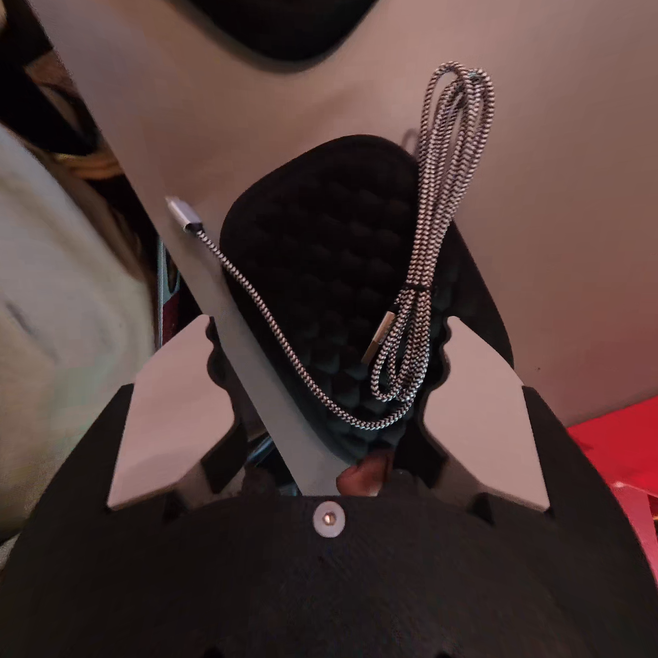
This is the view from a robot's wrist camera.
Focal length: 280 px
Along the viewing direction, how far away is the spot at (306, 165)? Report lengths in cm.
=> About 14.6 cm
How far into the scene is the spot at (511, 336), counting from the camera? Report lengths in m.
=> About 0.175 m
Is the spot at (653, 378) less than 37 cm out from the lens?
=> Yes
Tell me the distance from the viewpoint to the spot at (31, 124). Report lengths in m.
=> About 0.261 m
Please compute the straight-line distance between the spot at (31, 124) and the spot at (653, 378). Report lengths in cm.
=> About 55.1 cm
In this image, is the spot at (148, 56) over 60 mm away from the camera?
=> Yes
